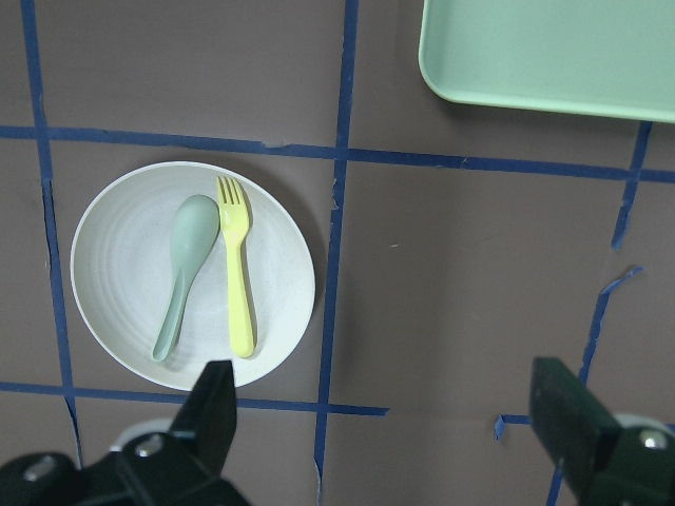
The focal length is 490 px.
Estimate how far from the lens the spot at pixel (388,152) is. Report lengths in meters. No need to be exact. Around 0.39 meters.
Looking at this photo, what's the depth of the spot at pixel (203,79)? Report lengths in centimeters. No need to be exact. 38 centimeters from the camera.
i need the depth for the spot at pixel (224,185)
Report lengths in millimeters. Looks like 393 millimeters.
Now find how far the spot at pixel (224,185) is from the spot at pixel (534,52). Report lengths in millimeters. Estimated: 259 millimeters.
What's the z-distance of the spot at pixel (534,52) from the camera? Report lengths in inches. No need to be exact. 15 inches from the camera.
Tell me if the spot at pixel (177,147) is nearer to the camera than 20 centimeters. no
